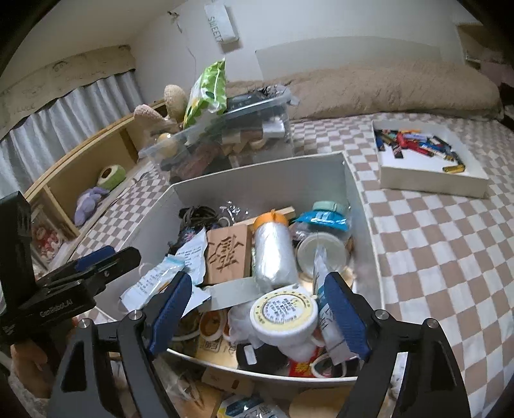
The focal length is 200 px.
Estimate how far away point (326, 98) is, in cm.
67.7
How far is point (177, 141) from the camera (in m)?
0.383
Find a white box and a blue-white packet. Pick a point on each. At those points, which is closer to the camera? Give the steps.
White box: pixel (414, 171), depth ≈ 27.1 cm
Blue-white packet: pixel (323, 218), depth ≈ 22.2 cm
Depths: 22.2 < 27.1
Closer to the camera: blue-white packet
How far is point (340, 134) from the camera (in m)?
0.557
